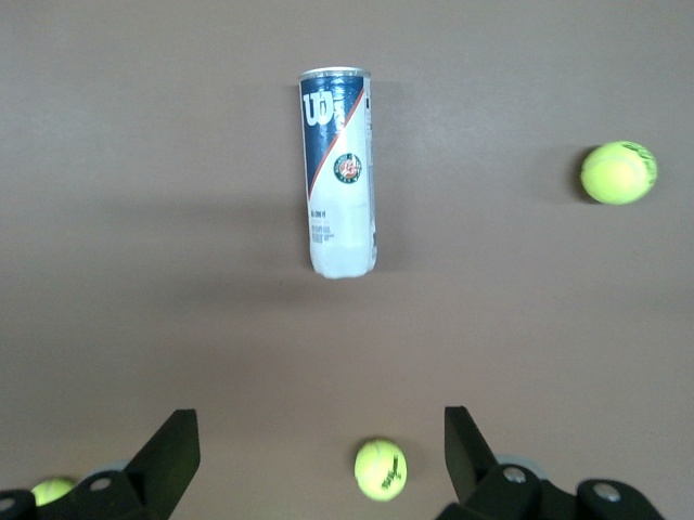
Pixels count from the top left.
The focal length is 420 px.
Question: Shift needed to aim at the ball at [620, 170], excluding any forward motion? [centimeters] Answer in JSON. Count left and down as positive.
Answer: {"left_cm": -29.1, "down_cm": -12.2}

Question: What three-part shift, in the hand's frame, reaches the can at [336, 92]? [centimeters] Answer in JSON. Count left and down and forward as positive.
Answer: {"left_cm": -0.1, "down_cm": -19.3, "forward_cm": 26.2}

Question: How far is it, along the gripper's heading, from the fingertips to the ball at [620, 170]? [centimeters] Answer in JSON.
Answer: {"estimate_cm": 27.5}

